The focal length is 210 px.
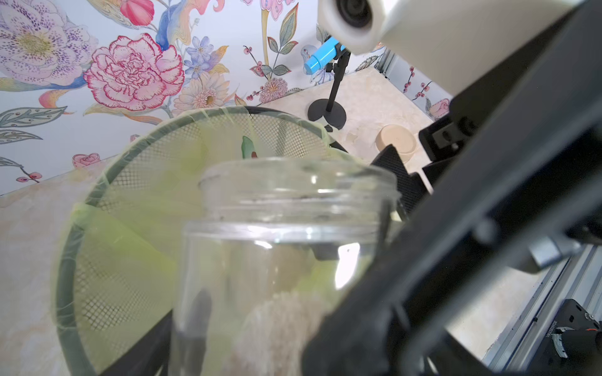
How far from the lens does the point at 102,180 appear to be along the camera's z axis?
164 millimetres

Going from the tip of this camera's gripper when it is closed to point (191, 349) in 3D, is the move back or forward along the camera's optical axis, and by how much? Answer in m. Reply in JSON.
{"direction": "back", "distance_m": 0.027}

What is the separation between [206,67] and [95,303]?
429 millimetres

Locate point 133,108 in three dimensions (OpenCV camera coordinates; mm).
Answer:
(-327, -140, 419)

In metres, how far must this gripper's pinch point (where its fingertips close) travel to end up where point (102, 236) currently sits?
0.160

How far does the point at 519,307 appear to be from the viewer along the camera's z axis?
1.426 feet

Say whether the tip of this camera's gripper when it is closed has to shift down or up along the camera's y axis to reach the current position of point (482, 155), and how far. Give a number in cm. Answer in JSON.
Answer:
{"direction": "up", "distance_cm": 5.5}

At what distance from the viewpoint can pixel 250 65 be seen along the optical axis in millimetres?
496

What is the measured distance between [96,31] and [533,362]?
90.5cm

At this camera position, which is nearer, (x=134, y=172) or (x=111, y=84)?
(x=134, y=172)

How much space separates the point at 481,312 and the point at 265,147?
51.3 cm

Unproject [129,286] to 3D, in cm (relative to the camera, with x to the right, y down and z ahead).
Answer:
(-14.2, 8.2, 17.8)

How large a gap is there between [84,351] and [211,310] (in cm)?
12.0

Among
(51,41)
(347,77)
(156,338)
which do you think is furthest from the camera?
(347,77)

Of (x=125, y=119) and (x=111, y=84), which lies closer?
(x=111, y=84)

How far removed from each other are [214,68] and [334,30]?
443 millimetres

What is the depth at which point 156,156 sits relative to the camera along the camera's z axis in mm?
193

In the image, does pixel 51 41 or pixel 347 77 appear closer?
pixel 51 41

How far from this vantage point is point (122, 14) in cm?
31.6

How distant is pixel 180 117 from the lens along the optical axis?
0.653ft

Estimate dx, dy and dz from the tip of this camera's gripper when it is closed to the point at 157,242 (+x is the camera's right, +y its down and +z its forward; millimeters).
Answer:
(-140, 5, 115)

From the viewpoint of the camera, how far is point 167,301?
219 millimetres

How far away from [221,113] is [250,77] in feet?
1.170

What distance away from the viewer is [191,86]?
0.453 metres

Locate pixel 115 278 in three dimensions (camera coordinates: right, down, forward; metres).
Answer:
(-0.143, 0.070, 0.165)

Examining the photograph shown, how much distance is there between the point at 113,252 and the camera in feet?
0.543

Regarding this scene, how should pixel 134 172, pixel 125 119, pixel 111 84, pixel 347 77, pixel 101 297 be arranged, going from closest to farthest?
pixel 101 297 → pixel 134 172 → pixel 111 84 → pixel 125 119 → pixel 347 77
